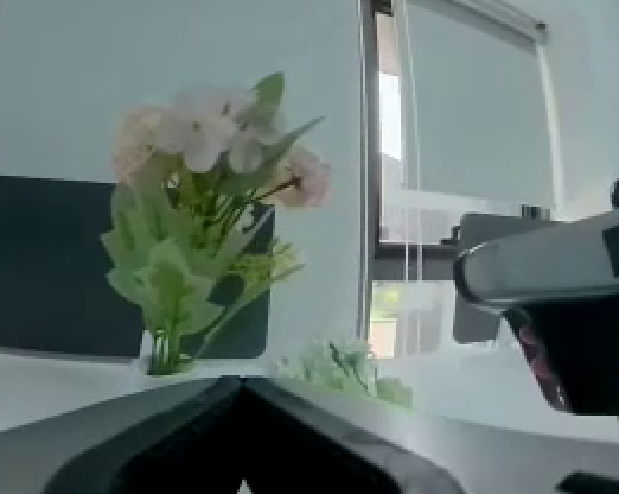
Operator: Compute the depth of point (546,359) in camera coordinates.
A: 9.2 cm
B: 16.9 cm
Robot: B
Operator: Tell me how far it is between point (48,336) and point (183,55).
A: 56.1 cm
B: 99.8 cm
C: 177.6 cm
D: 31.5 cm
Robot: A
Operator: I want to know how far point (447,172) is from the camera.
A: 92.6 cm
B: 179.9 cm
Robot: A
Operator: Need the farther of point (124,13) and point (537,191) from the camera.
A: point (124,13)
B: point (537,191)
Robot: B
Operator: For this image, determine the depth of point (183,55).
A: 121.0 cm
B: 31.0 cm
C: 61.3 cm
D: 15.7 cm
Robot: C
Operator: What distance is point (48,336) from the camera at?
A: 8.9 cm
B: 40.2 cm
C: 18.9 cm
Robot: B
Operator: How far does point (157,20) lie from the point of view of this shot?
A: 34.6 cm
B: 58.6 cm
Robot: B
